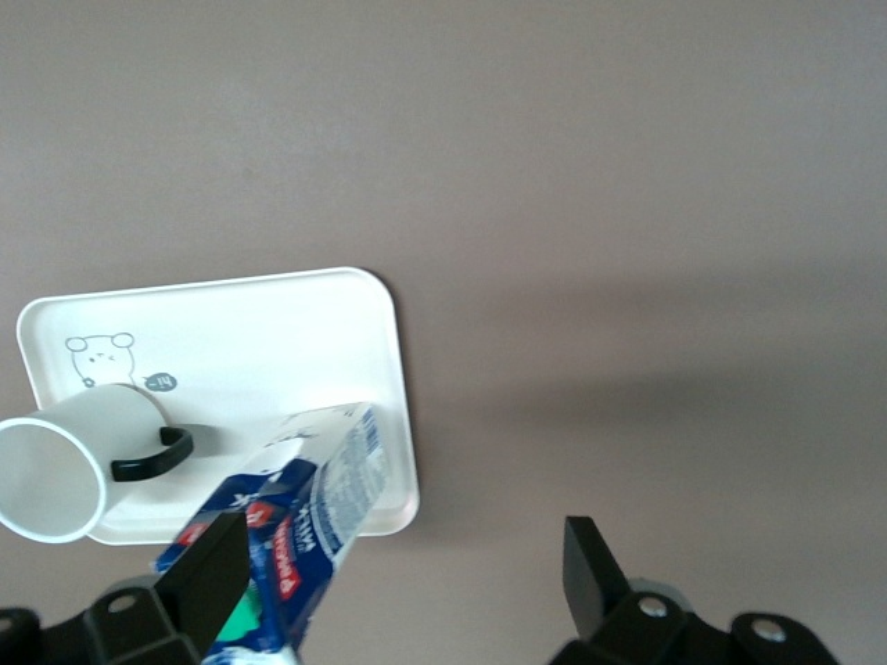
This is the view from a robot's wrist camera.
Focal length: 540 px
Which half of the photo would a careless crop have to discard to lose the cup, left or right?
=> left
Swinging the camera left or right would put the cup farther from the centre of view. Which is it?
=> right
